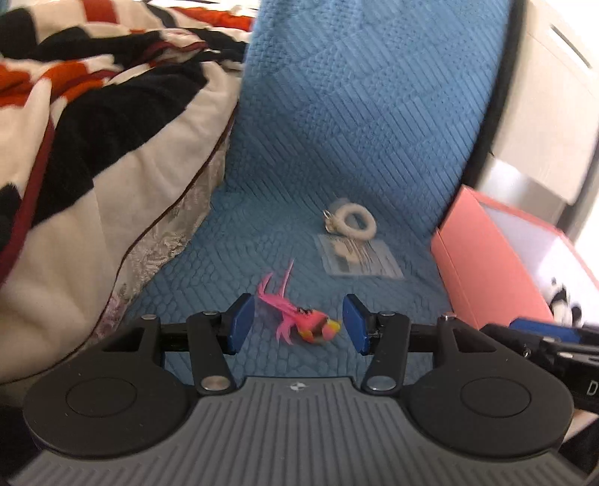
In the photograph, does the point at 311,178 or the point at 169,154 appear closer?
the point at 169,154

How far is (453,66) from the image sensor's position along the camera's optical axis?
0.31m

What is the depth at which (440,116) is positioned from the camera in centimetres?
35.9

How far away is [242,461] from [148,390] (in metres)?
0.03

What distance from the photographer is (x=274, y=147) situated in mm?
407

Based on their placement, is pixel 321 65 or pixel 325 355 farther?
pixel 321 65

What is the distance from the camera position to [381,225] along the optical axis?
0.44 metres

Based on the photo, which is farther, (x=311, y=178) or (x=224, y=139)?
(x=311, y=178)

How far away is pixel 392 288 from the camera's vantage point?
0.33 meters

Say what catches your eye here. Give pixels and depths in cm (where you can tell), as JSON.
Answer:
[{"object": "small pink feathered toy", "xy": [304, 320], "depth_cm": 25.2}, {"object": "blue quilted mat", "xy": [337, 149], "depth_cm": 40.6}, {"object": "pink box", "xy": [483, 261], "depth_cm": 30.9}, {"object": "flat clear packet", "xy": [358, 257]}, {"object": "metal clasp", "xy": [354, 223], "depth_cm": 41.2}]

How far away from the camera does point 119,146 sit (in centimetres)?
17.8

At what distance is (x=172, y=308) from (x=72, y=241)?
0.417ft

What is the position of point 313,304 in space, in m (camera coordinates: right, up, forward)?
(0.013, -0.069, 0.280)

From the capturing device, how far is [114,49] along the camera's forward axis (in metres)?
0.24

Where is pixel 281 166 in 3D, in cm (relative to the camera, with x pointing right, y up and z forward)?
(-3.0, 10.6, 41.9)

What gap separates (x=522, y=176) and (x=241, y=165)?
48.1 cm

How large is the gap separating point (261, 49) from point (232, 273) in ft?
1.02

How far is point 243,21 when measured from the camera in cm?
63.1
